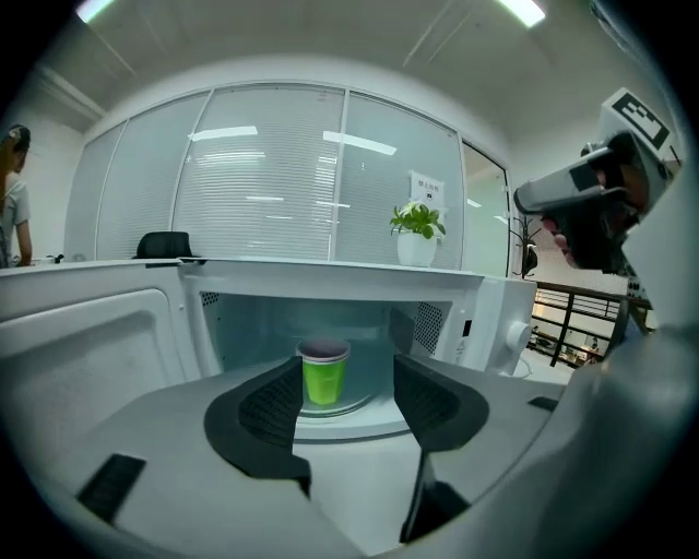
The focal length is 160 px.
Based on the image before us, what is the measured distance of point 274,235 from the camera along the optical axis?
0.952 metres

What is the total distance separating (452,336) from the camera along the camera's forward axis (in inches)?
7.15

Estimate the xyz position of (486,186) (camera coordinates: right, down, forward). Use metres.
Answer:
(1.543, -1.011, 1.393)

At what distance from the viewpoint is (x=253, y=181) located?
0.878 metres

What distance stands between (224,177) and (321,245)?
80.0cm

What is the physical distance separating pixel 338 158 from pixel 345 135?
21.5 cm

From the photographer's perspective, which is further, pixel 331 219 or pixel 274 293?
pixel 331 219

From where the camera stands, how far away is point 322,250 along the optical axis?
1030 millimetres

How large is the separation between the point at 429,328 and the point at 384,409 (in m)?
0.151

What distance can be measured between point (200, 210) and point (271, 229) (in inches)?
20.55

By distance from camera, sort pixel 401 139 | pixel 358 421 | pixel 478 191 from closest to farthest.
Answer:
pixel 358 421, pixel 401 139, pixel 478 191

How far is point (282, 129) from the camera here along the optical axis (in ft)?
2.835

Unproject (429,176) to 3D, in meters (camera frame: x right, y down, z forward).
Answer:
(0.659, -0.814, 1.145)

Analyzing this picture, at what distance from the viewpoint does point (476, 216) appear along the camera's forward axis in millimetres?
1367

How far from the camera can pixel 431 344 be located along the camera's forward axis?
0.653 ft

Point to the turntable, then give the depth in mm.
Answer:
(355, 408), 216 mm

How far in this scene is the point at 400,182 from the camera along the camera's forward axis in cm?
109.4

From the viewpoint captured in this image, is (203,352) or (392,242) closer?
(203,352)
